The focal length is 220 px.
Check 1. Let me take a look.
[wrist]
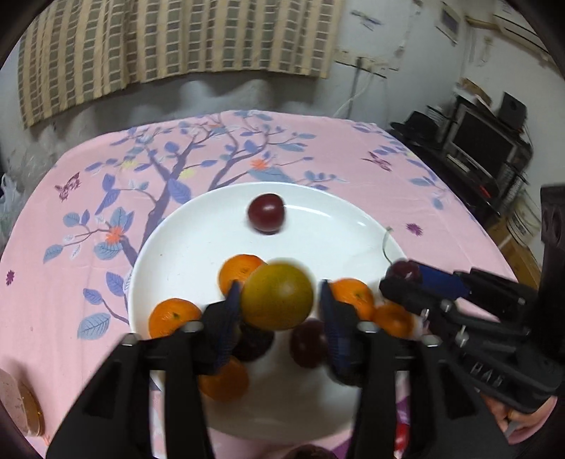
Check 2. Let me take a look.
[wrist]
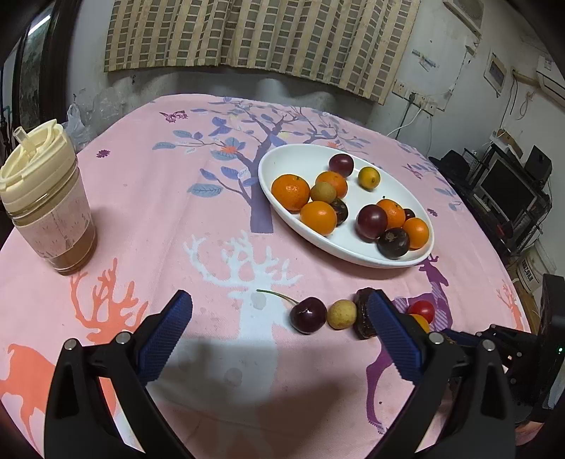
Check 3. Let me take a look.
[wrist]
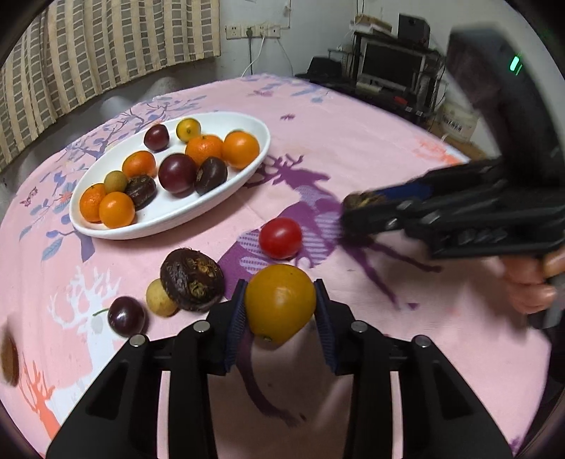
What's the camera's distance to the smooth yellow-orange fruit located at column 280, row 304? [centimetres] roughly 9.4 centimetres
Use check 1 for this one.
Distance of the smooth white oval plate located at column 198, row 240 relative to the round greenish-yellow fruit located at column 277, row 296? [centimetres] roughly 13.7 centimetres
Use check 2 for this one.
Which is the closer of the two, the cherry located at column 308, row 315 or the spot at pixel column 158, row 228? the cherry located at column 308, row 315
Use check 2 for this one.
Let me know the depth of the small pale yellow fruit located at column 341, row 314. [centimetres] roughly 16.1 centimetres
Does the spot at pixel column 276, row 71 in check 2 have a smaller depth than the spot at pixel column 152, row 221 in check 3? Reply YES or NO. NO
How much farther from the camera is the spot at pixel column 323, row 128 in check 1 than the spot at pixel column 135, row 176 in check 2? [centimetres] 24.8 centimetres
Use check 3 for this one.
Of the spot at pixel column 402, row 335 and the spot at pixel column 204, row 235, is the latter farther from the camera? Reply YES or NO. YES
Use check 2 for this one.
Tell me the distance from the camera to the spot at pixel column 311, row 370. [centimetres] roughly 13.9 centimetres
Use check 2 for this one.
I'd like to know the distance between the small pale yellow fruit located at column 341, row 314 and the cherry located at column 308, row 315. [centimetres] roughly 3.1 centimetres
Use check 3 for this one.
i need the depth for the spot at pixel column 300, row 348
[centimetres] roughly 12.0 centimetres
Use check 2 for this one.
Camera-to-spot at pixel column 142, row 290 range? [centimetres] roughly 14.6 centimetres
